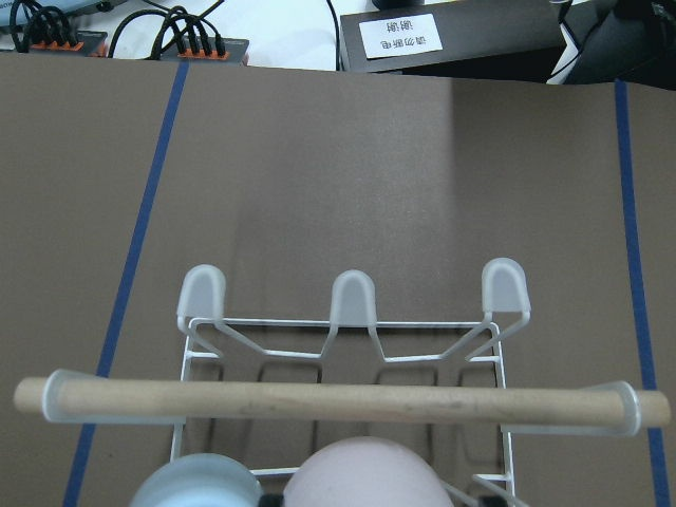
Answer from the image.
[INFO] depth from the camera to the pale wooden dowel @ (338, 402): 18.6cm
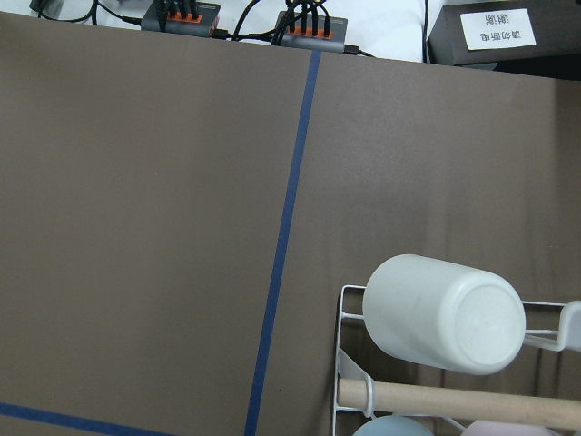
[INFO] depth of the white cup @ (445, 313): 23.2cm
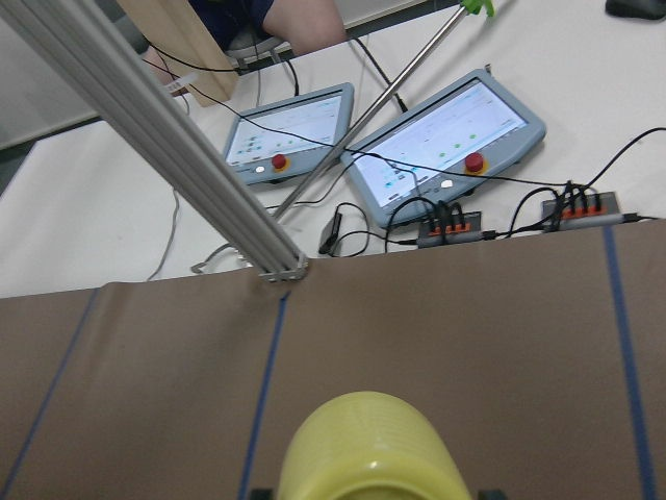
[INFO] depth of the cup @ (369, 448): 15.3cm
